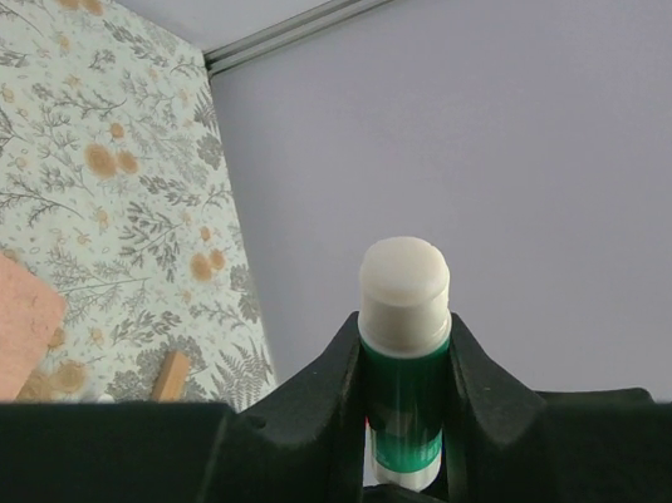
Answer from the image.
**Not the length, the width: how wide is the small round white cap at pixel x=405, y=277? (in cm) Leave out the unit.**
1.7

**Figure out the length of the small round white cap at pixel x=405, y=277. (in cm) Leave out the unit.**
2.4

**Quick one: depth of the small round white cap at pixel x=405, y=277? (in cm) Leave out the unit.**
10.4

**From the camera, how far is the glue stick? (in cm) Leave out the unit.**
10.5

